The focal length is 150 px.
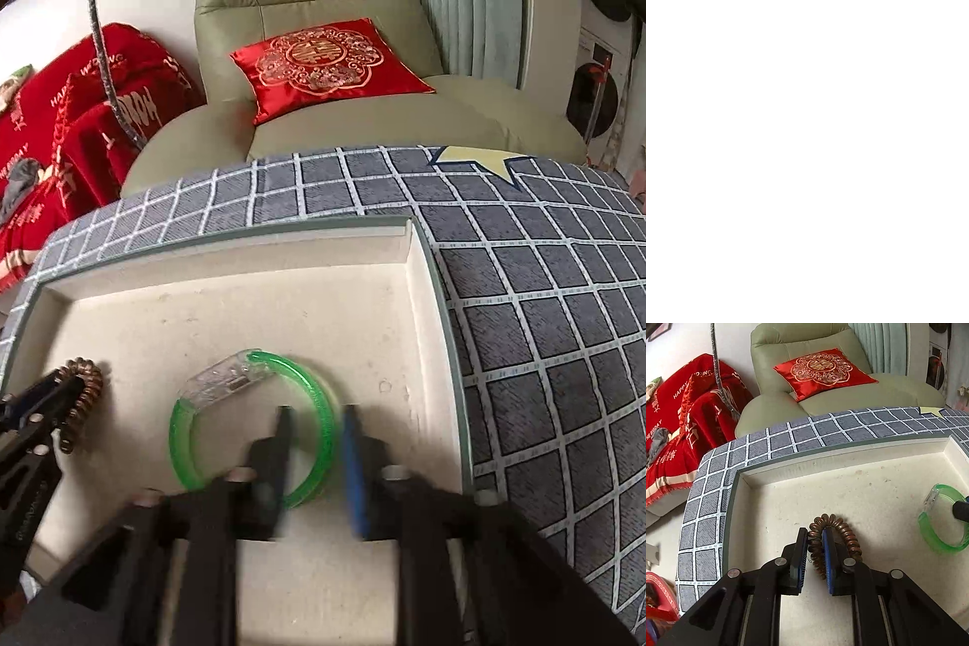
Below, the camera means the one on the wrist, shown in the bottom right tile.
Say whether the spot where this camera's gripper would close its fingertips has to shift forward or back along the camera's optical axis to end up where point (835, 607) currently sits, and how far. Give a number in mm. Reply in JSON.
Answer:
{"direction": "back", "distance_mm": 40}

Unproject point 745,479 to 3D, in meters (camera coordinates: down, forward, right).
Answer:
(-0.007, 0.164, -0.070)

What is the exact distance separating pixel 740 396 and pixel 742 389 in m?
0.118

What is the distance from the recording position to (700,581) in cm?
11.5

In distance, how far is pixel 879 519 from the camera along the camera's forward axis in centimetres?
12.6

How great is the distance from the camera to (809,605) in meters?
0.093

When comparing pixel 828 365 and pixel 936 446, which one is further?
pixel 828 365

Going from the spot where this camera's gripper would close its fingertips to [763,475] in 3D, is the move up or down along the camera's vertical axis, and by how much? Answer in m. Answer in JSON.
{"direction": "up", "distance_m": 0.052}

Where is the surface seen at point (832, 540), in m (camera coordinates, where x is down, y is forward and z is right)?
(0.035, 0.091, 0.016)

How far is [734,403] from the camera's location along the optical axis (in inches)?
31.16

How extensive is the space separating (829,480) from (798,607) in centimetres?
12.9

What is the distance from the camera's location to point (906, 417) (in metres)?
0.229

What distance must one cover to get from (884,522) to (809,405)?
0.538 meters

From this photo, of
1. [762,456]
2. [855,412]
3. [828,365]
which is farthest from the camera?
[828,365]

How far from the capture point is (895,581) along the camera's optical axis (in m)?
0.051

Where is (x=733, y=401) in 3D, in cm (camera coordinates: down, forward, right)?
(-52.1, 78.1, -46.8)

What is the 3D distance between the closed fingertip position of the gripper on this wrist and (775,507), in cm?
5.3

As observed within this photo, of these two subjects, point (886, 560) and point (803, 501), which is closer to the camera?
point (886, 560)

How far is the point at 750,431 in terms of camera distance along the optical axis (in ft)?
1.380

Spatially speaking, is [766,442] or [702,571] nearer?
[702,571]

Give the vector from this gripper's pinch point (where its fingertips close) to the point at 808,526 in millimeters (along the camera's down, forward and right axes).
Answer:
(-4, 8, -7)

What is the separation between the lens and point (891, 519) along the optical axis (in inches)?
4.86

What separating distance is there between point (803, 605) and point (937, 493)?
16.9 centimetres

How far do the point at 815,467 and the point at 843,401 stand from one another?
45.6 cm

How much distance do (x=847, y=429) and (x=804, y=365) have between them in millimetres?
647

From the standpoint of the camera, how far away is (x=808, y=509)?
0.485 ft

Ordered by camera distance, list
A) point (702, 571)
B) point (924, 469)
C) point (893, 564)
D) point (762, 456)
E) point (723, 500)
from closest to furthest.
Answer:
point (893, 564)
point (702, 571)
point (924, 469)
point (723, 500)
point (762, 456)
